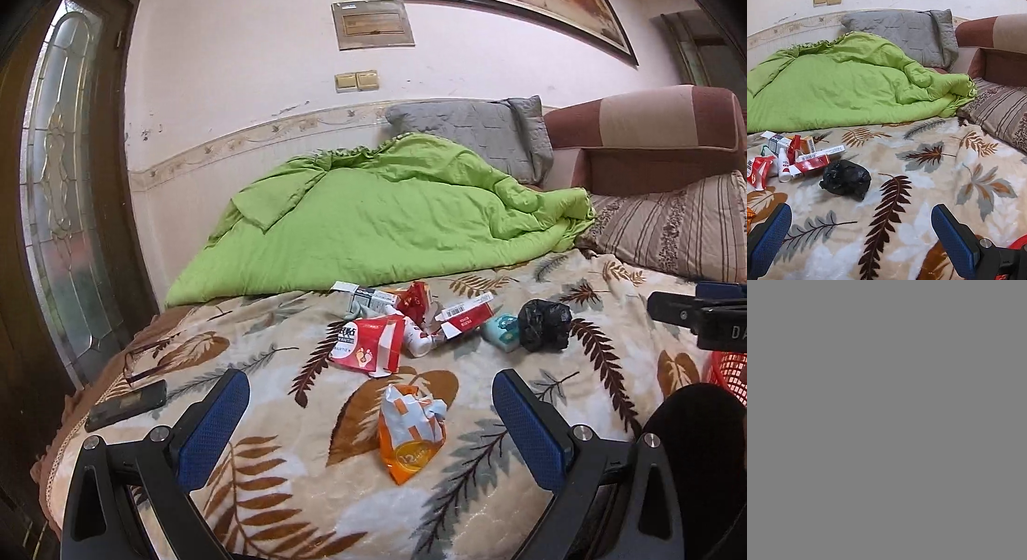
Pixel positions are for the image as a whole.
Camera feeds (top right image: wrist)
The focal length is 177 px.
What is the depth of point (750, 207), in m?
0.29
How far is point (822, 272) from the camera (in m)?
0.19
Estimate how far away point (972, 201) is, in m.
0.25
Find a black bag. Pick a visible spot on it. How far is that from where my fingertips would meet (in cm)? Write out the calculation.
Where the fingertips would meet: at (863, 203), depth ≈ 12.9 cm
Black bag: at (846, 177), depth ≈ 27.7 cm
Forward = object depth - fingertip depth = 27.7 - 12.9 = 14.8 cm
Right of the fingertips ≈ -2.5 cm
Down from the fingertips ≈ 0.0 cm
Straight-line distance = sqrt(forward^2 + right^2 + down^2) = sqrt(14.8^2 + (-2.5)^2 + 0.0^2) = 15.0 cm
